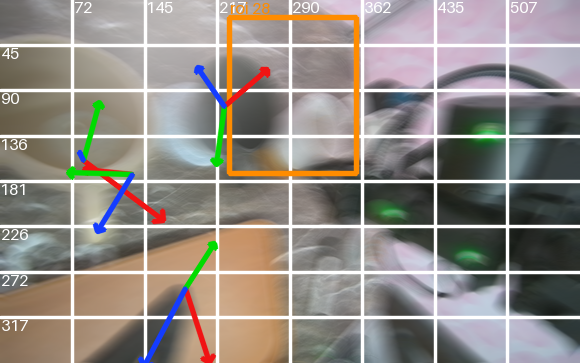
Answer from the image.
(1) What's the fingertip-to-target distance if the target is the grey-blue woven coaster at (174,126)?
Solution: roughly 23.8 cm
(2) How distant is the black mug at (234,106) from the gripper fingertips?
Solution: roughly 23.5 cm
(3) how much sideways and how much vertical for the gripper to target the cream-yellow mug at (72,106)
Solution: left by 19.7 cm / up by 6.1 cm
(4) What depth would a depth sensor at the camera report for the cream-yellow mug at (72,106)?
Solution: roughly 19.3 cm
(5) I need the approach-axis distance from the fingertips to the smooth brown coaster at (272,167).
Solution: roughly 25.1 cm
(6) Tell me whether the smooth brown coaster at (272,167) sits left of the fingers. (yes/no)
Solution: yes
